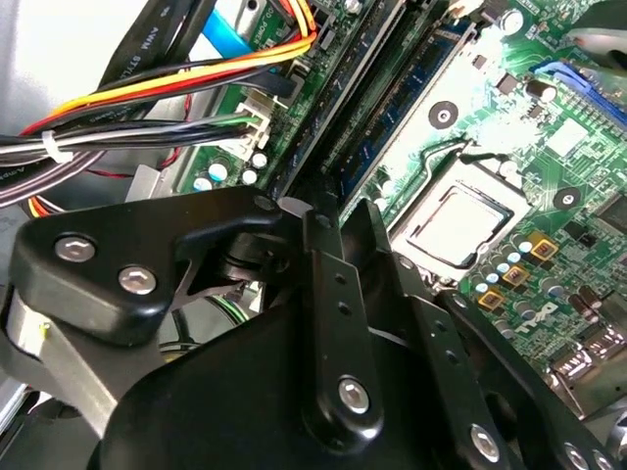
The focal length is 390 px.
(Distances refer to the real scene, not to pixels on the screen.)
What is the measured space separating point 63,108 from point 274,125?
74mm

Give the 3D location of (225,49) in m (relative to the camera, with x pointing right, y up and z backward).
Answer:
(-0.024, 0.051, -0.108)

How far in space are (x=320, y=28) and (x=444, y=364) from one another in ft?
0.343

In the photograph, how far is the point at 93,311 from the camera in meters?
0.066

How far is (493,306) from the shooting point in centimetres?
20.3

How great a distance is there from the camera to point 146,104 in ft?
0.360

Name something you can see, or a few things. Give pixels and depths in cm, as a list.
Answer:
- processor socket (457, 220): 17.7 cm

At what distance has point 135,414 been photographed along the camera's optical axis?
5.5cm

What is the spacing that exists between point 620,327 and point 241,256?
222mm

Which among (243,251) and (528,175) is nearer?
(243,251)

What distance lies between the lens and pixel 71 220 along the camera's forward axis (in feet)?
0.247

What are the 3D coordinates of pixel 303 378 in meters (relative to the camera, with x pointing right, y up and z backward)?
(-0.002, -0.027, -0.071)

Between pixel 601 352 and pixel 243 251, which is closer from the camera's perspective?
pixel 243 251

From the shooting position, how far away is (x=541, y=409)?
88 mm

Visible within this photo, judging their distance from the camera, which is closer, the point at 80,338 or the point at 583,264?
the point at 80,338

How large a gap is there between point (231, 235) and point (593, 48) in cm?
12.2

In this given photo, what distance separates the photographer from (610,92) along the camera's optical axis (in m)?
0.131

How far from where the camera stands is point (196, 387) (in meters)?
0.062
